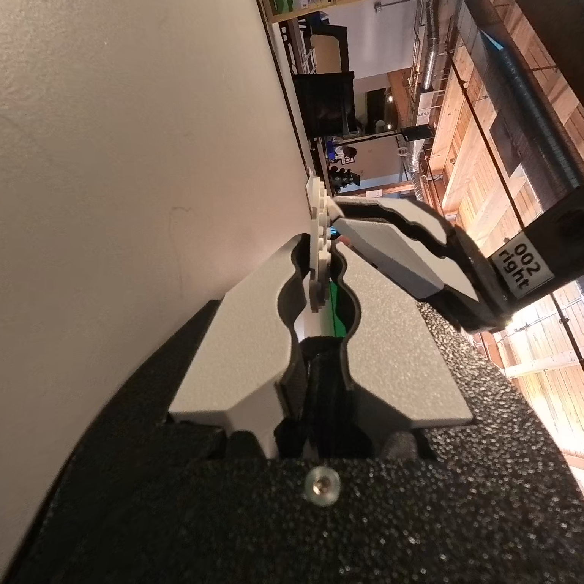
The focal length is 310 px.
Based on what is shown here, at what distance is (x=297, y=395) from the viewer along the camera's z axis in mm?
78

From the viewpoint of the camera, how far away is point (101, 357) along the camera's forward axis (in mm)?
75

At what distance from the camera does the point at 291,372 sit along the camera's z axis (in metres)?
0.074

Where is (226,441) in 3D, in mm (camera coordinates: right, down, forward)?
(-13, 30, 65)

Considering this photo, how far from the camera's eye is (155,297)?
0.315ft

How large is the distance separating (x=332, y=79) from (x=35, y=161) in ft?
7.315

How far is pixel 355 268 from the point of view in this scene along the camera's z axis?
109mm

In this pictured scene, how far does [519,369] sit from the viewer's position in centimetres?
439.8

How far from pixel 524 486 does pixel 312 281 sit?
3.41 inches

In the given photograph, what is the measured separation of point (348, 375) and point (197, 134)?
12.4 cm

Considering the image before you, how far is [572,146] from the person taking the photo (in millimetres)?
2336

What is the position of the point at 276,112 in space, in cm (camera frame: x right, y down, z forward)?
(-1.6, -21.1, 34.9)

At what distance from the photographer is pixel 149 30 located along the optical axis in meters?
0.110

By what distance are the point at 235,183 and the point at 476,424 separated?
0.534 ft

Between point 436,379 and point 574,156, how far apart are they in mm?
3420

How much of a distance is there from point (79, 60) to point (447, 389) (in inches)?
4.72

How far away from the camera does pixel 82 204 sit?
75 mm

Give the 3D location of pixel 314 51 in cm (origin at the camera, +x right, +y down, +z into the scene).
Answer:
(19.1, -190.7, 230.4)
